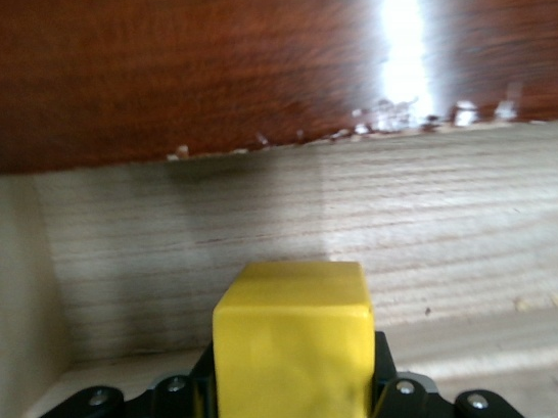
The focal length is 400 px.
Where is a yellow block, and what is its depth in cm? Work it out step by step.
Position in the image: (293, 325)
Opposite edges: (215, 356), (373, 356)
Size in pixels = 373 - 215 = 158 px
True size ≈ 5.0 cm
Distance from the camera = focal length * true size / size in pixels = 400 * 5.0 / 158 = 12.7 cm
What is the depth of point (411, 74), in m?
0.107
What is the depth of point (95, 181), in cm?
18.7
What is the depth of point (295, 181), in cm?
19.5
